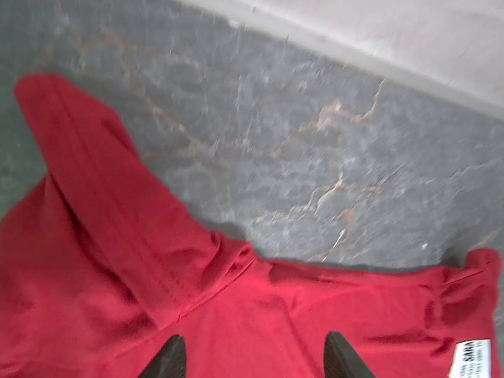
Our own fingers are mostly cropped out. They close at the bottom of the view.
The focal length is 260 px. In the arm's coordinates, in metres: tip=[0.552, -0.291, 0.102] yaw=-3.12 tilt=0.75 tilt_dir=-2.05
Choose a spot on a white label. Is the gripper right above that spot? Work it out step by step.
White label: pixel (470, 364)
Going straight down, the gripper lands at: (201, 311)
Error right in the image ~ 0.258 m
Error up in the image ~ -0.065 m
Image right, in the arm's axes = (cos(yaw), sin(yaw)) = (cos(-3.12), sin(-3.12)) = (-1.000, -0.022)
Image up, in the arm's axes = (-sin(yaw), cos(yaw)) = (0.022, -1.000)
Move = error right * image right + error up * image up = 0.258 * (-1.000, -0.022) + (-0.065) * (0.022, -1.000) = (-0.259, 0.059) m
Goal = tip + move = (0.552, -0.291) + (-0.259, 0.059) = (0.293, -0.232) m
Distance to move = sqrt((-0.259)**2 + 0.059**2) = 0.266 m
Lined up (within 0.02 m)? 0.266 >= 0.02, so no
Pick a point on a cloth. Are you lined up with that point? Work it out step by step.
Cloth: pixel (106, 274)
Going straight down, the gripper lands at: (201, 311)
Error right in the image ~ -0.055 m
Error up in the image ~ 0.024 m
Image right, in the arm's axes = (cos(yaw), sin(yaw)) = (cos(-3.12), sin(-3.12)) = (-1.000, -0.022)
Image up, in the arm's axes = (-sin(yaw), cos(yaw)) = (0.022, -1.000)
Move = error right * image right + error up * image up = -0.055 * (-1.000, -0.022) + 0.024 * (0.022, -1.000) = (0.056, -0.023) m
Goal = tip + move = (0.552, -0.291) + (0.056, -0.023) = (0.608, -0.314) m
Distance to move = sqrt(0.056**2 + (-0.023)**2) = 0.061 m
Lined up (within 0.02 m)? 0.061 >= 0.02, so no
